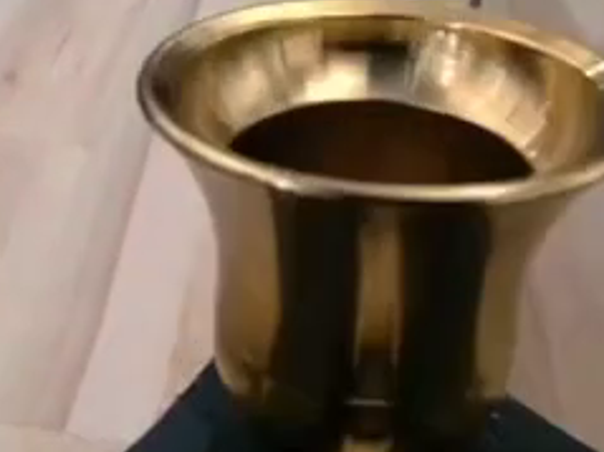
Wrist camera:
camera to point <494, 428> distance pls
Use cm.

7.2 cm

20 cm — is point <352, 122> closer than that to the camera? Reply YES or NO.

YES

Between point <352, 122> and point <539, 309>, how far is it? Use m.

0.208 m

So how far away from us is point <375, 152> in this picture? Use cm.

9.6 cm

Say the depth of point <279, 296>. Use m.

0.068 m

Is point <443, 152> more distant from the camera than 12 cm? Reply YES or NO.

NO

